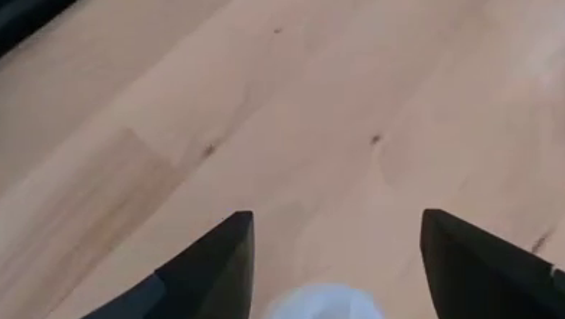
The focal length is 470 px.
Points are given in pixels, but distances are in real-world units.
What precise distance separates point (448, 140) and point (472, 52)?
0.172 feet

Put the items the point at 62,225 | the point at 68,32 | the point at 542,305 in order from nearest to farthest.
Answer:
the point at 542,305 → the point at 62,225 → the point at 68,32

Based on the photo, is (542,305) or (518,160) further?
(518,160)

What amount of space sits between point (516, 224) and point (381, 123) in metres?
0.079

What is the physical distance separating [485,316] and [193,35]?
0.598 ft

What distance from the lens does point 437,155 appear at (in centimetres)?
21.8

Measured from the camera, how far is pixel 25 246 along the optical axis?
0.187 metres

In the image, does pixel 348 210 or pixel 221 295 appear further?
pixel 348 210

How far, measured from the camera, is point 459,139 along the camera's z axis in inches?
8.72

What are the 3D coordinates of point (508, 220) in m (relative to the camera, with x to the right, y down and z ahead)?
(0.105, 0.028, 0.212)

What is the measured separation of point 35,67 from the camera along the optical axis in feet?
0.686

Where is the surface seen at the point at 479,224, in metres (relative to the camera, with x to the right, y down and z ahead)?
(0.090, 0.030, 0.210)

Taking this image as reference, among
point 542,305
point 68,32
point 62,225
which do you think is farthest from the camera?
point 68,32

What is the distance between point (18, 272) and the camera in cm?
18.4

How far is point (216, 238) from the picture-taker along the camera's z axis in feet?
0.293

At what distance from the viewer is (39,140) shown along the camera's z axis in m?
0.200

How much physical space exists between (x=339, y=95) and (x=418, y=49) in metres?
0.051

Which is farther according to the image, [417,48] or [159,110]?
[417,48]

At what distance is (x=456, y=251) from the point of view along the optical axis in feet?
0.304

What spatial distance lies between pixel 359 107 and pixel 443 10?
0.076 m

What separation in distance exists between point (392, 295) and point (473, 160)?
7.6 centimetres

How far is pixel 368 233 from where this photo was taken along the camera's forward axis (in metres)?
0.203

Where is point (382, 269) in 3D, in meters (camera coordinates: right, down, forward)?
(0.043, 0.047, 0.199)
